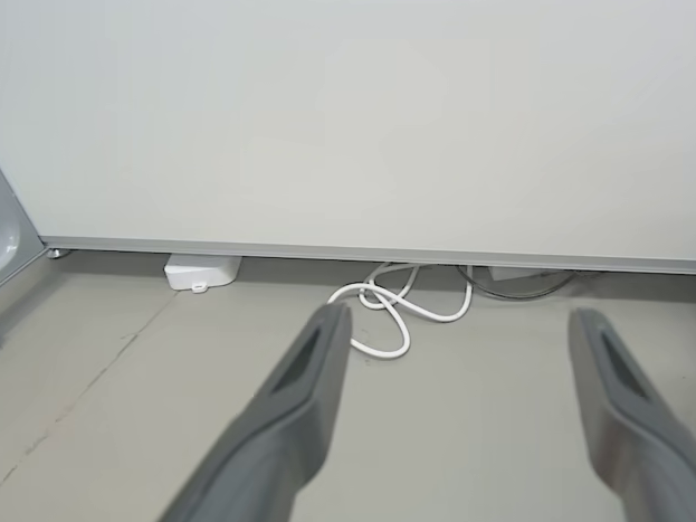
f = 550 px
**Work out how far point <245, 379> is from the camera's viewpoint.**
around 67.4 cm

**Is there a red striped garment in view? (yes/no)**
no

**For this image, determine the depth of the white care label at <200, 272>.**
I can't spot any white care label.

**How far from the camera would you say point <75, 385> is?**
around 71.9 cm

**Where in the image do you see a white partition panel, and how far from the camera (in cm)?**
<368, 64>, 57.6 cm

